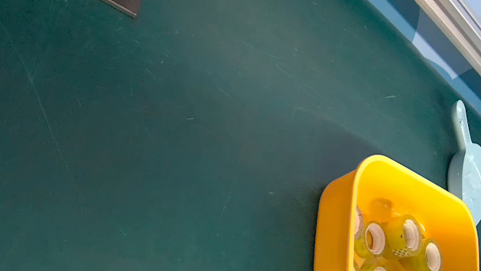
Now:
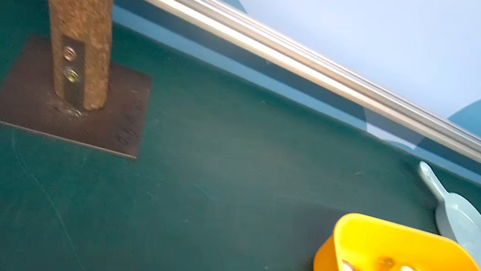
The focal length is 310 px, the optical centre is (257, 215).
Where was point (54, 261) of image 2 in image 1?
[24, 142]
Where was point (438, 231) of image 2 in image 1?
[447, 181]
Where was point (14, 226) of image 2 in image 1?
out of view
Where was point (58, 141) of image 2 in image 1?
out of view
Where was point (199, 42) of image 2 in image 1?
out of view
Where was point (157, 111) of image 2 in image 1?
out of view
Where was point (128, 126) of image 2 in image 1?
out of view
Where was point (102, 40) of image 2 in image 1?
out of view
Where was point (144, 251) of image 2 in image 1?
[138, 148]
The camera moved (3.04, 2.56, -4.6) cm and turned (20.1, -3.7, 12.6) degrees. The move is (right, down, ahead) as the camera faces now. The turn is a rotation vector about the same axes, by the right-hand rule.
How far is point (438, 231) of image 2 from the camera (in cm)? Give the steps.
In image 1: (447, 181)
Lens distortion: small
Corrected for the turn = (447, 181) rotated by (-20.1, 3.7, -12.6) degrees = (475, 246)
Disparity in x = 475 - 438 = 37 px
Pixels from centre = 475 - 257 = 218 px
Depth = (focal length * move right - pixels from centre * move ahead) / disparity = (310 * 3.04 - 218 * (-4.6)) / 37 = (942.4 - (-1002.8)) / 37 = 1945.2 / 37 = 52.6 cm
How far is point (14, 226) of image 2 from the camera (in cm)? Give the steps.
In image 1: out of view, so can't triangulate
Estimated depth: about 25.8 cm
